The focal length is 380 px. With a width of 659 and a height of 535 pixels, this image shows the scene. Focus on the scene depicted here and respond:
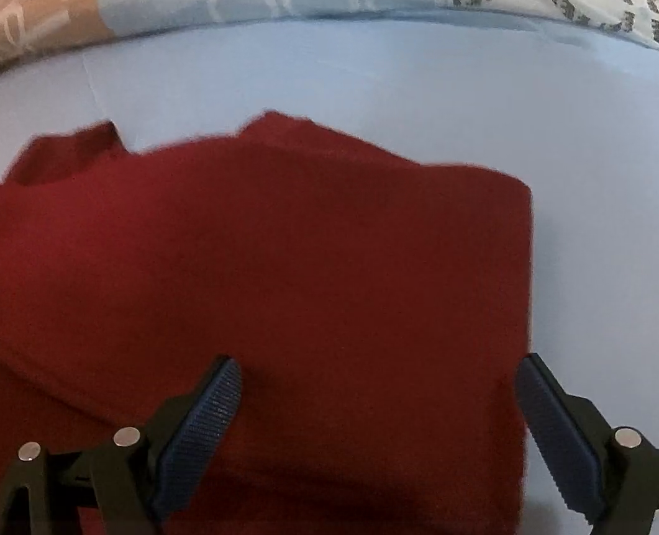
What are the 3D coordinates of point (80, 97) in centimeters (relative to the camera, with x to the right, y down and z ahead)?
(-28.9, -18.6, 33.7)

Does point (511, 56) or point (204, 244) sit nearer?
point (204, 244)

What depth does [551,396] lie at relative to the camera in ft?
0.272

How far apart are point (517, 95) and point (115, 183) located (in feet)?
0.981

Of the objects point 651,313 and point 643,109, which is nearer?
point 651,313

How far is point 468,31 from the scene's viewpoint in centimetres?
36.1

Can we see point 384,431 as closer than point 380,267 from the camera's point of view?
Yes

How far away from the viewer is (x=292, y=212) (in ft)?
0.512

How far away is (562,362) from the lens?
0.137 meters

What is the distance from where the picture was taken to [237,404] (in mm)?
113

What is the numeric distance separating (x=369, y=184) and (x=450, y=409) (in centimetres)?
10.0

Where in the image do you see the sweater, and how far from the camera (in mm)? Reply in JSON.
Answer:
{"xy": [249, 263], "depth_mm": 144}

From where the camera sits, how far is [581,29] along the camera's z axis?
1.113 ft

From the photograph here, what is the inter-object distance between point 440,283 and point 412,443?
0.059 metres

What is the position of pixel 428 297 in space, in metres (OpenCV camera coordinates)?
(0.035, 0.011, 0.132)

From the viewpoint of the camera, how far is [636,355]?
13.3 cm

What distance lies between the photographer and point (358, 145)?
0.211 meters

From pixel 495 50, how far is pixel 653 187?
22.3 cm
